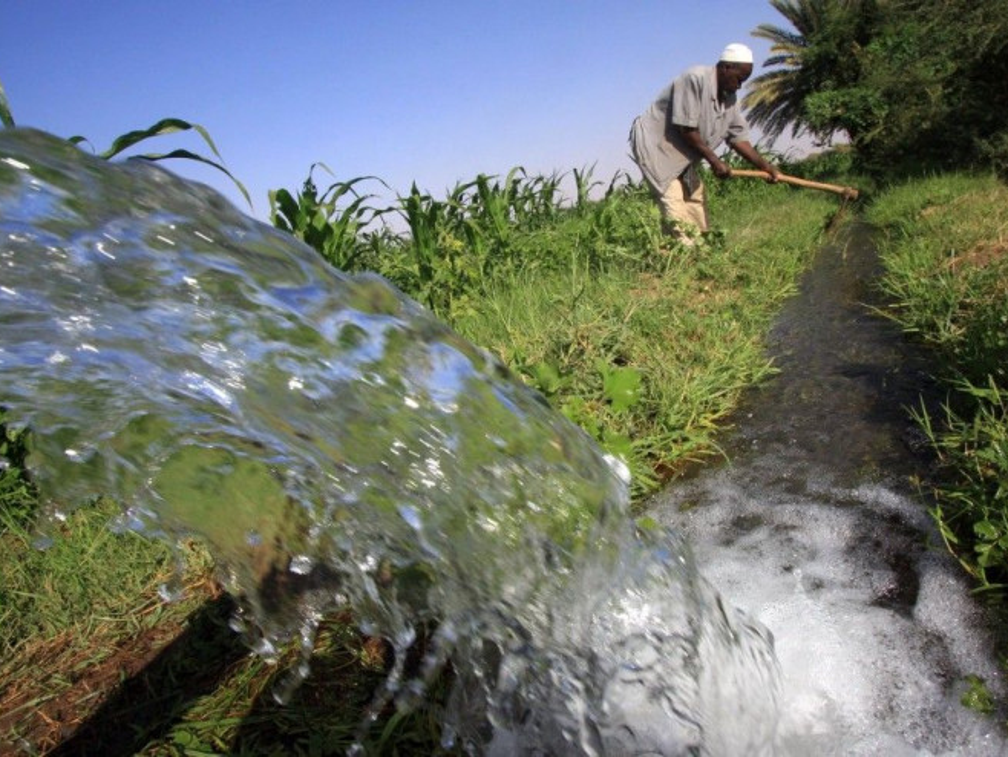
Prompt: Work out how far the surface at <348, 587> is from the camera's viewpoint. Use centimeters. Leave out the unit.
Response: 211.1

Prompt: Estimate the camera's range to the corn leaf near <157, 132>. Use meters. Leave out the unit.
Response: 2.843

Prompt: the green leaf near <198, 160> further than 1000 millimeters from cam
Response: yes

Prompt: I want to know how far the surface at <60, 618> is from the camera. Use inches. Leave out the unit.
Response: 94.8

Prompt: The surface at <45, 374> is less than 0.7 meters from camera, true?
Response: no

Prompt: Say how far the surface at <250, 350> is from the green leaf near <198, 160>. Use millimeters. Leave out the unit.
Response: 1451

